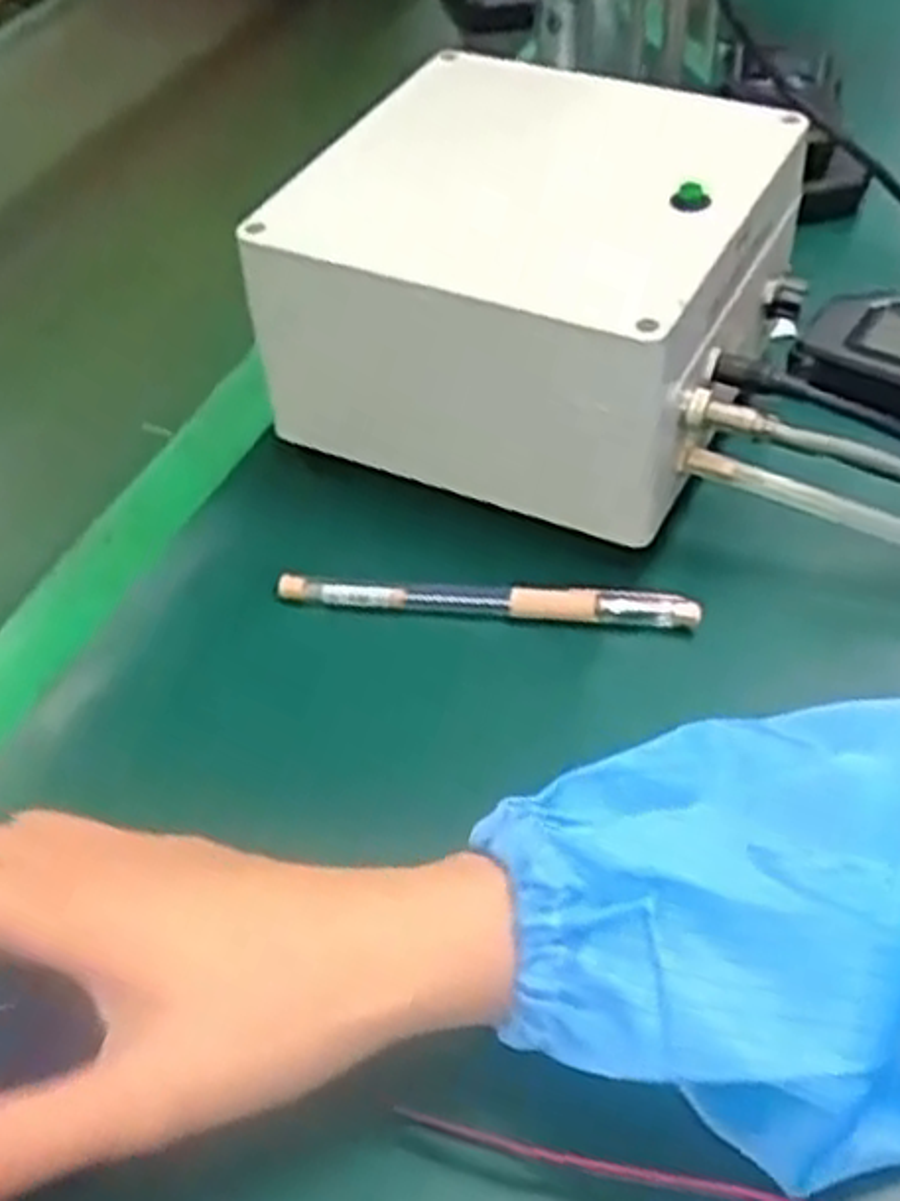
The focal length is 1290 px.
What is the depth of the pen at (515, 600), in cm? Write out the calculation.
Opposite edges: (274, 586), (702, 613)
True span parallel to the image plane ≈ 15.4 cm
Span in the image = √((702 - 274)² + (613 - 586)²) = 429 px
Depth = focal length · true span / span in the image = 1290 · 15.4 / 429 = 46.3 cm
